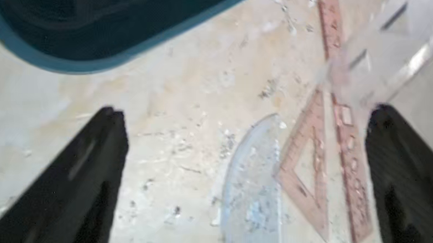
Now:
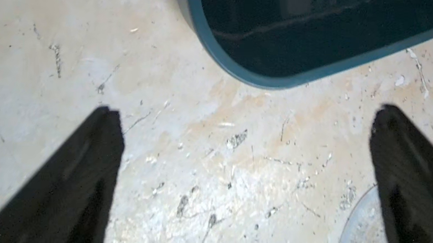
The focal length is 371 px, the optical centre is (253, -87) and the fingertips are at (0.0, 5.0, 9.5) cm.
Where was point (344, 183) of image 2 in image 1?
[221, 134]
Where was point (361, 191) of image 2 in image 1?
[240, 136]
